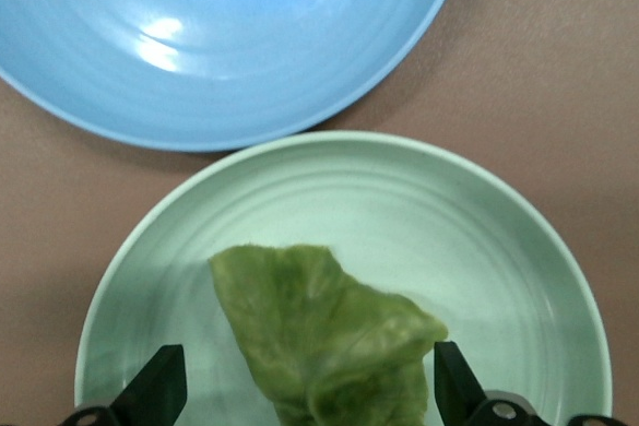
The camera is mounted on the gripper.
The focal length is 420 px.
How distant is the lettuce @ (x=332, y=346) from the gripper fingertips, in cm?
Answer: About 1.3 cm.
